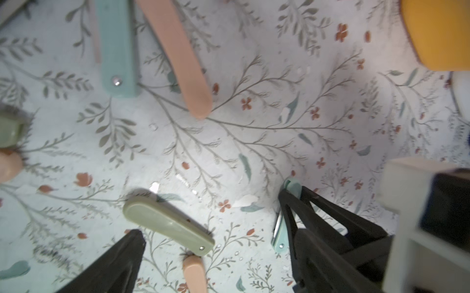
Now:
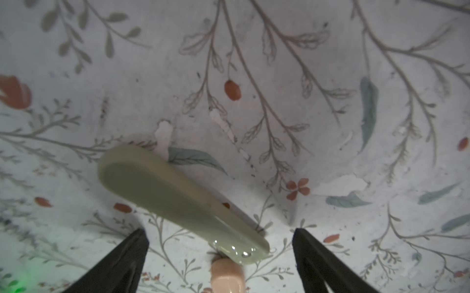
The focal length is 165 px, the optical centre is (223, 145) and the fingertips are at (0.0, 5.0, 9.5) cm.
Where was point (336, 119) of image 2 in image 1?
[233, 170]
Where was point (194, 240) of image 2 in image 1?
[171, 246]
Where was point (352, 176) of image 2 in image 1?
[249, 195]
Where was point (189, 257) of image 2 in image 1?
[168, 260]
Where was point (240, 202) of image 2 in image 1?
[195, 217]
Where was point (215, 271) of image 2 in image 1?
[185, 265]
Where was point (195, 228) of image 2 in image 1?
[172, 235]
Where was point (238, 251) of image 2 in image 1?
[197, 247]
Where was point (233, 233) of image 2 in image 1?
[193, 235]
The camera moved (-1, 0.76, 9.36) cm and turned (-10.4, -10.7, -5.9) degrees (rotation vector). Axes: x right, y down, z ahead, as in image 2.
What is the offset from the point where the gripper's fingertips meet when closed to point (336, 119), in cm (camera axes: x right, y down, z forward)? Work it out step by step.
In image 1: (233, 170)
Lens distortion: small
With the camera's turn undone = (233, 170) rotated by (10.4, 10.7, 5.9) degrees = (263, 143)
Shift in x = 263 - 336 = -73 px
Pixels from centre = 263 - 223 = 40 px
Depth = (focal length × move right - pixels from centre × move ahead) / shift = (165 × (-1) - 40 × 9.36) / (-73) = (-165 - 374.4) / (-73) = -539.4 / (-73) = 7.4 cm
Right of the camera = (x - centre x) × depth / focal length = (336 - 223) × 7.4 / 165 = 5.1 cm
Down from the camera = (y - centre y) × depth / focal length = (119 - 145) × 7.4 / 165 = -1.2 cm
From the fingertips = (right, down, depth) - fingertips = (5.1, -1.2, 7.4) - (0.0, 5.0, 9.5) = (5.1, -6.2, -2.1) cm
If I closed now, would that point be between the fingertips? no
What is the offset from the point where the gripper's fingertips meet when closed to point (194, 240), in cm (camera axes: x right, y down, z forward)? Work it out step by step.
In image 1: (171, 246)
Lens distortion: small, but non-square pixels can throw off triangulation
Depth by eye ≈ 9.8 cm
Right of the camera ≈ -1.7 cm
Down from the camera ≈ 5.3 cm
From the fingertips = (right, down, depth) - fingertips = (-1.7, 5.3, 9.8) - (0.0, 5.0, 9.5) = (-1.7, 0.3, 0.3) cm
If I closed now, would that point be between the fingertips? yes
